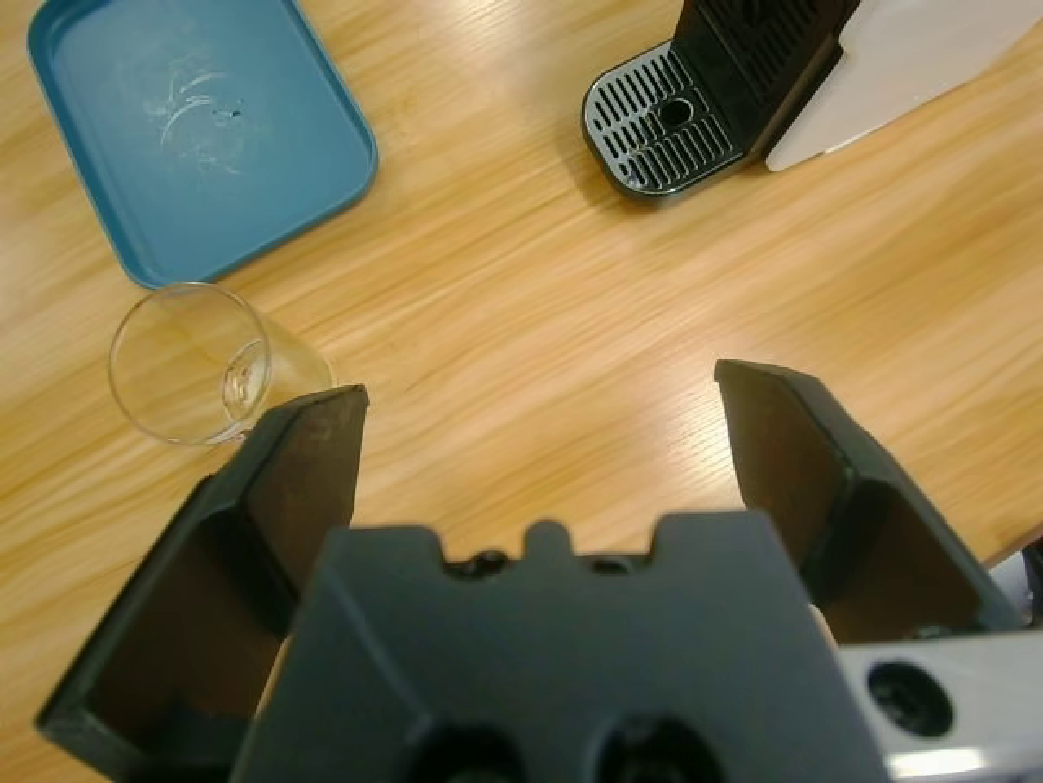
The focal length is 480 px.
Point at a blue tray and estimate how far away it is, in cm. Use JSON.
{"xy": [181, 124], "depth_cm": 30.2}
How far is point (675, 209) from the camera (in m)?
0.303
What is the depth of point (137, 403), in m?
0.223
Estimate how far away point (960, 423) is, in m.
0.294
